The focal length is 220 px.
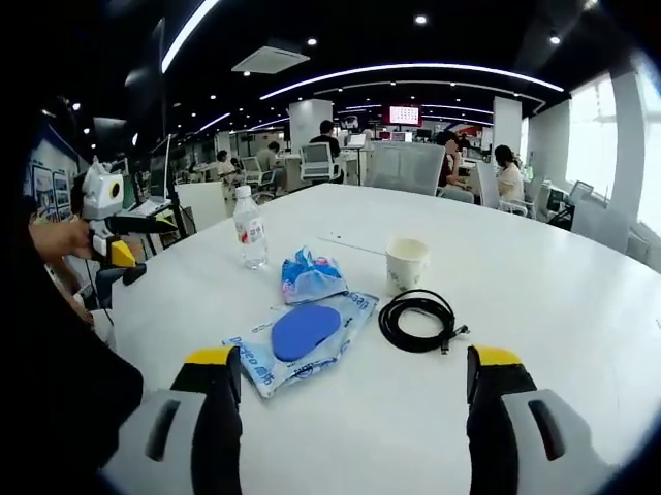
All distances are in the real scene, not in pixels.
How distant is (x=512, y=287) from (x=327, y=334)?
0.40 m

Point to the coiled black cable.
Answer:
(417,320)

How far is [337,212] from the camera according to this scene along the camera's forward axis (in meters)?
0.77

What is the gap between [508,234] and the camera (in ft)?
1.97

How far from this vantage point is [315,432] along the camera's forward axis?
6.93 inches

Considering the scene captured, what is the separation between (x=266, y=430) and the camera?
0.564 ft

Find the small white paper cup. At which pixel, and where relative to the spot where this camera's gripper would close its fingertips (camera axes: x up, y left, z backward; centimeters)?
(406, 262), offset (3.9, -8.1, -20.0)

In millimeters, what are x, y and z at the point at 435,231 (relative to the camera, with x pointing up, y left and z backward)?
(62, -267, -617)

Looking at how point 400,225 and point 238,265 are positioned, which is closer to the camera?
point 238,265

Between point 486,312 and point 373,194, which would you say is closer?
point 486,312

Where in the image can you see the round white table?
[578,309]

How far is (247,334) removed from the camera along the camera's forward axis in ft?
0.98

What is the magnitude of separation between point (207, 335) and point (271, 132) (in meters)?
6.20

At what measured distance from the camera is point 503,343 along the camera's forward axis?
25.3 cm

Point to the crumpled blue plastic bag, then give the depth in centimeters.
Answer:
(311, 275), 33.7 centimeters

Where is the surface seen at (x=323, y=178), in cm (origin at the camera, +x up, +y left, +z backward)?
(108.4, 33.5, -308.9)

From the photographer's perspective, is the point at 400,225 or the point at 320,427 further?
the point at 400,225

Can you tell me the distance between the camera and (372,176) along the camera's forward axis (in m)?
1.25

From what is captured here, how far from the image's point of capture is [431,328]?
0.30m

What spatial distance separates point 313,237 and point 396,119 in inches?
128.73

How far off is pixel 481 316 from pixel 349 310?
0.752 ft
